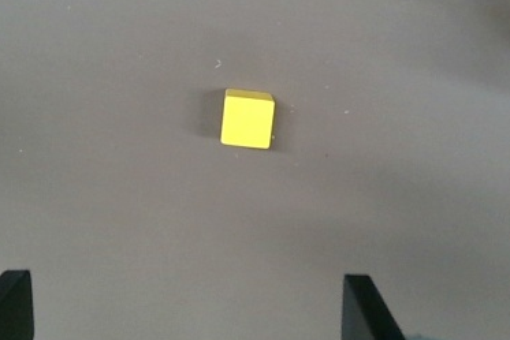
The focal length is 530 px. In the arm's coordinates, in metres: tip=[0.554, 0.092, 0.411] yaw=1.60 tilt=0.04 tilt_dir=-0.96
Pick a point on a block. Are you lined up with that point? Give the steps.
Block: pixel (246, 123)
Spot straight below the gripper: (227, 102)
Offset right in the picture ≈ 0.019 m
Offset up in the picture ≈ -0.022 m
Picture right, in the arm's axes = (cos(yaw), sin(yaw)) = (cos(1.60), sin(1.60)) = (-0.029, 1.000)
Picture up, in the arm's axes = (-sin(yaw), cos(yaw)) = (-1.000, -0.029)
Move = offset right * picture right + offset up * picture up = 0.019 * (-0.029, 1.000) + (-0.022) * (-1.000, -0.029) = (0.021, 0.020) m
Target = tip + move = (0.554, 0.092) + (0.021, 0.020) = (0.575, 0.112) m
Distance to move = sqrt(0.021^2 + 0.020^2) = 0.029 m
Lined up (within 0.02 m)? 0.029 >= 0.02, so no
